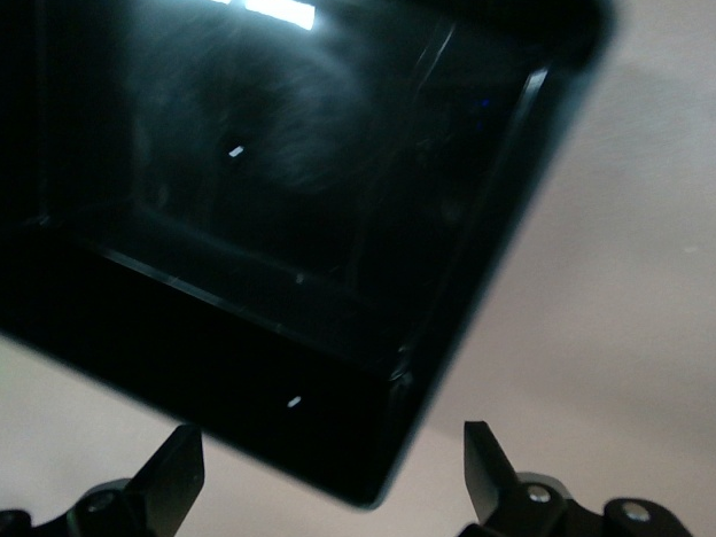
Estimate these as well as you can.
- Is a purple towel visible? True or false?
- false
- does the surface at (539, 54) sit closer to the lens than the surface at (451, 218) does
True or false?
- true
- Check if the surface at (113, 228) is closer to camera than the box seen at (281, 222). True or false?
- false
